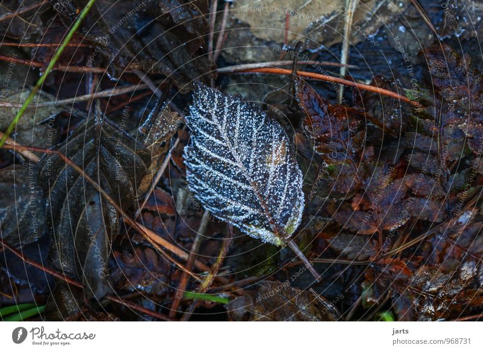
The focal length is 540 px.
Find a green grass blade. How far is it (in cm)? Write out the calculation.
Pixel: (206, 297)
Edges: (184, 294), (229, 301)
Size in pixels = sqrt((229 - 184)**2 + (301 - 294)**2) = 46 px
Real size ~ 1.8 cm
Distance from the camera = focal length * real size / size in pixels = 540 * 1.8 / 46 = 21.1 cm
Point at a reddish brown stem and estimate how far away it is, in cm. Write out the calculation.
Pixel: (334, 80)
Edges: (242, 70), (417, 103)
Size in pixels = sqrt((417 - 242)**2 + (103 - 70)**2) = 178 px
Real size ~ 7.2 cm
Distance from the camera = focal length * real size / size in pixels = 540 * 7.2 / 178 = 21.8 cm
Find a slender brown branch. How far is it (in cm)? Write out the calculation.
Pixel: (157, 177)
Edges: (134, 219), (179, 137)
Size in pixels = sqrt((179 - 134)**2 + (219 - 137)**2) = 94 px
Real size ~ 3.7 cm
Distance from the camera = focal length * real size / size in pixels = 540 * 3.7 / 94 = 21.3 cm
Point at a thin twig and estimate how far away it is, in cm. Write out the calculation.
Pixel: (278, 64)
Edges: (216, 70), (356, 66)
Size in pixels = sqrt((356 - 216)**2 + (70 - 66)**2) = 140 px
Real size ~ 5.6 cm
Distance from the camera = focal length * real size / size in pixels = 540 * 5.6 / 140 = 21.6 cm
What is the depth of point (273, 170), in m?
0.206
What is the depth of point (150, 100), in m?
0.215
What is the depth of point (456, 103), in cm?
20.7
